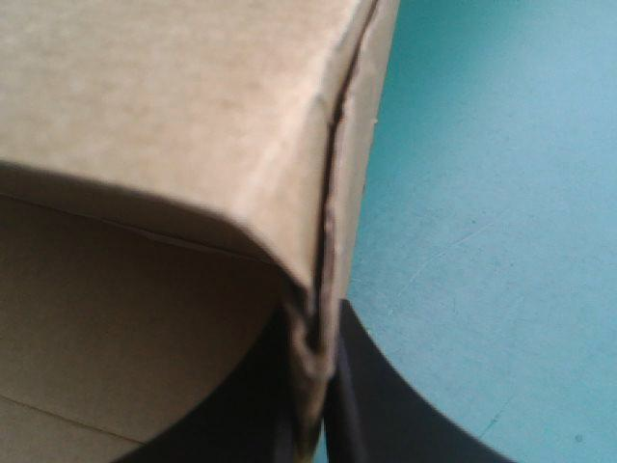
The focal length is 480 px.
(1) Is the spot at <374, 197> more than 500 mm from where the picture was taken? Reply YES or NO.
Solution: NO
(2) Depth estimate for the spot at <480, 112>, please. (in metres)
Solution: 0.323 m
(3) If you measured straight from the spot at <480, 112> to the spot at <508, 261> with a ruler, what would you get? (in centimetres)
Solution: 11.1 cm
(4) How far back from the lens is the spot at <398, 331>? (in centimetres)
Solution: 24.2 cm
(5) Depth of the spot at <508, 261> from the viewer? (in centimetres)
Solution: 26.4 cm
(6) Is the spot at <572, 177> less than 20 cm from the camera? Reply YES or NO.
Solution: NO
